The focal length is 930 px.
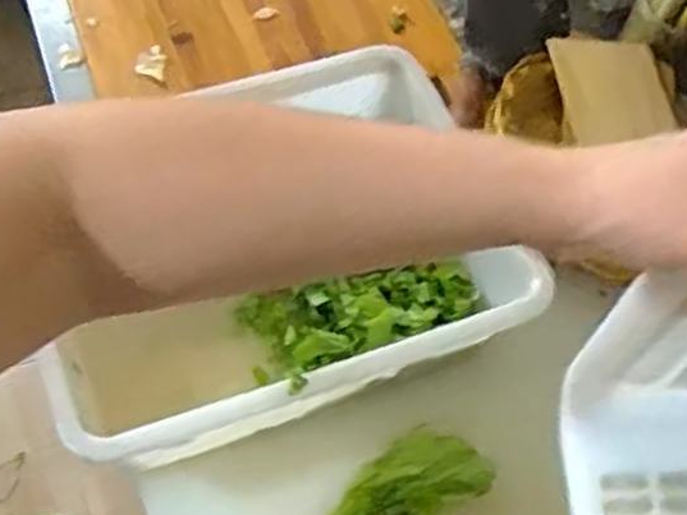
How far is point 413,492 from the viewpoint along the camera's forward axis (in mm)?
625

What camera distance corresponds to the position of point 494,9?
37.10 inches

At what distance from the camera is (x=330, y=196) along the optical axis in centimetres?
34.3

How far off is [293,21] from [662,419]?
52.2 cm

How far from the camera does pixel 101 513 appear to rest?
55.27 inches

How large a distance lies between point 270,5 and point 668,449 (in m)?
0.55

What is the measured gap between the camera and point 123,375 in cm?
63.0

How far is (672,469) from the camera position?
567 millimetres

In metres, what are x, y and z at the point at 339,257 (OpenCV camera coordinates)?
(-0.002, 0.000, 0.361)

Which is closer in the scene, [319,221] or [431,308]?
[319,221]

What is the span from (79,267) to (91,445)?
9.04 inches

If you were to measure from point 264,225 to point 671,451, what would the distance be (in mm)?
340

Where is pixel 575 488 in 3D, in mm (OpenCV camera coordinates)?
(136, 136, 555)

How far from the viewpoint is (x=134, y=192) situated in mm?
328

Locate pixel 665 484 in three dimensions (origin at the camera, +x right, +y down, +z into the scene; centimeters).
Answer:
(19.2, 13.6, 56.6)

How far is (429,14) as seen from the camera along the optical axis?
0.92 meters

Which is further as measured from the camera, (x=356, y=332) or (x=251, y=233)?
(x=356, y=332)

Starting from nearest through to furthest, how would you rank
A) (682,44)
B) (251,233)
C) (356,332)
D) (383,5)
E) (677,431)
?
(251,233)
(677,431)
(356,332)
(682,44)
(383,5)

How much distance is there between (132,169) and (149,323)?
0.35 meters

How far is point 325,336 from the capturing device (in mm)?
662

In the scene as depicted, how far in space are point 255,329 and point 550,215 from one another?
36.6cm

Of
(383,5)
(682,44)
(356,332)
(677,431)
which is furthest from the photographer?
(383,5)

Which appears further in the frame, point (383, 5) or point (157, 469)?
point (383, 5)
